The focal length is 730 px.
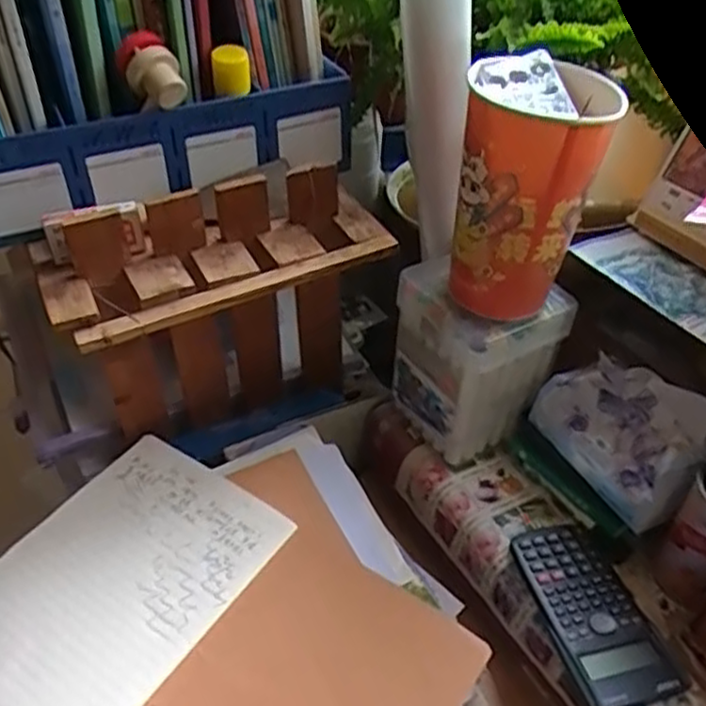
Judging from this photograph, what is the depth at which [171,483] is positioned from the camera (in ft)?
2.065

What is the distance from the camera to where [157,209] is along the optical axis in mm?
566

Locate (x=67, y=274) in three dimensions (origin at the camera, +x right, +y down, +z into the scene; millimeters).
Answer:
(-222, -61, 564)

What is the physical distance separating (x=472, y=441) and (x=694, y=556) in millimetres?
206

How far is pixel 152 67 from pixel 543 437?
0.444 meters

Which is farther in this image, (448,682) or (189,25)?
(189,25)

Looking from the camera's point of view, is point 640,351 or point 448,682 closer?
point 448,682

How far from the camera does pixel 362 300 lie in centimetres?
87.2

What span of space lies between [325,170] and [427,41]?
13.0 centimetres

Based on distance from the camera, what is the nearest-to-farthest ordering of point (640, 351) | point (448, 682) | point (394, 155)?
1. point (448, 682)
2. point (640, 351)
3. point (394, 155)

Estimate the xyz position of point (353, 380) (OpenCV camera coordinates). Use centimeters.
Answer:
(0.1, 3.1, 81.5)

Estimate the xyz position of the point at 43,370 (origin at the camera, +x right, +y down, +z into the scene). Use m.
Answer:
(-0.308, 0.017, 0.722)

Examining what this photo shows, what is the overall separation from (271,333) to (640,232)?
0.354 metres

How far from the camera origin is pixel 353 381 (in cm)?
81.5

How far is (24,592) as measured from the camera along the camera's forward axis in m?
0.563

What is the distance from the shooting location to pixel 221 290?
558 millimetres

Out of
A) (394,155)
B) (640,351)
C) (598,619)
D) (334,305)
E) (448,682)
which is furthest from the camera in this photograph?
(394,155)

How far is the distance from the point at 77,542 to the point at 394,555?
0.260 m

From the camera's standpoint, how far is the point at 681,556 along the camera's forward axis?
0.561 metres

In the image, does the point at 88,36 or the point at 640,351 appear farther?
the point at 640,351

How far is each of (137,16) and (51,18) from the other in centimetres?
7.2

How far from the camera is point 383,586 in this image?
1.864 ft

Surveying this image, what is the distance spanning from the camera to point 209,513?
1.982ft
